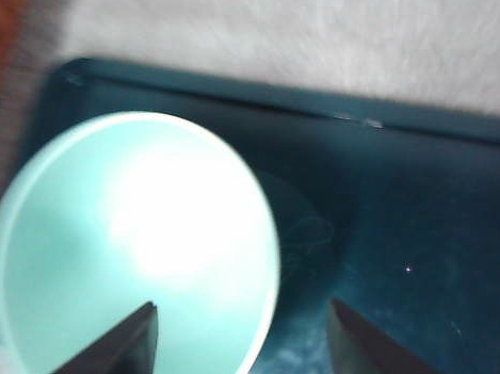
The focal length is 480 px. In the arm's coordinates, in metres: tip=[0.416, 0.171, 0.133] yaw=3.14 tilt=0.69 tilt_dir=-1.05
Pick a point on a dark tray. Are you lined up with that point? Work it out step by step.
Dark tray: at (424, 215)
Spot straight below the gripper: (322, 312)
Error right in the image ~ 0.045 m
Error up in the image ~ 0.040 m
Image right, in the arm's axes = (cos(yaw), sin(yaw)) = (cos(3.14), sin(3.14)) = (-1.000, 0.002)
Image up, in the arm's axes = (-sin(yaw), cos(yaw)) = (-0.002, -1.000)
Move = error right * image right + error up * image up = 0.045 * (-1.000, 0.002) + 0.040 * (-0.002, -1.000) = (-0.045, -0.040) m
New position = tip + move = (0.416, 0.171) + (-0.045, -0.040) = (0.371, 0.131) m
Length of the move = sqrt((-0.045)**2 + (-0.040)**2) = 0.060 m
Lined up (within 0.02 m)? 0.060 >= 0.02, so no
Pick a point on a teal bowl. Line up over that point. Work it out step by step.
Teal bowl: at (135, 210)
Spot straight below the gripper: (322, 312)
Error right in the image ~ -0.086 m
Error up in the image ~ 0.047 m
Image right, in the arm's axes = (cos(yaw), sin(yaw)) = (cos(3.14), sin(3.14)) = (-1.000, 0.002)
Image up, in the arm's axes = (-sin(yaw), cos(yaw)) = (-0.002, -1.000)
Move = error right * image right + error up * image up = -0.086 * (-1.000, 0.002) + 0.047 * (-0.002, -1.000) = (0.086, -0.047) m
New position = tip + move = (0.416, 0.171) + (0.086, -0.047) = (0.502, 0.124) m
Length of the move = sqrt(0.086**2 + (-0.047)**2) = 0.098 m
Already lined up (within 0.02 m)? 0.098 >= 0.02, so no
